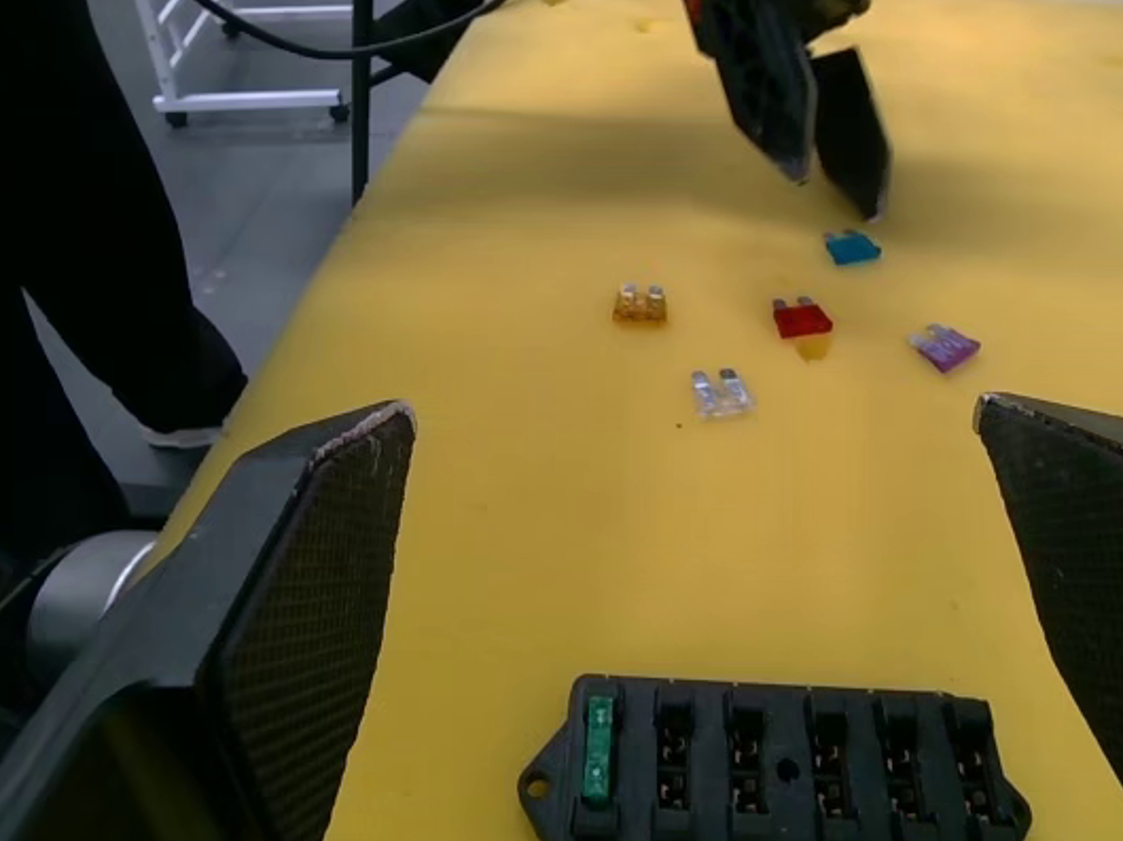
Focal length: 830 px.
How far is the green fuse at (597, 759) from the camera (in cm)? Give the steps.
Actual size ~ 2.3 cm
Edge pixels: (595, 808), (600, 696)
Apparent size = sqrt((600 - 595)**2 + (808 - 696)**2) = 112 px
Depth = focal length * actual size / apparent size = 830 * 2.3 / 112 = 17.0 cm
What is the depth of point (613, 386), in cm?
27.5
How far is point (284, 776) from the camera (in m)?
0.065
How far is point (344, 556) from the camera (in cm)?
7.8
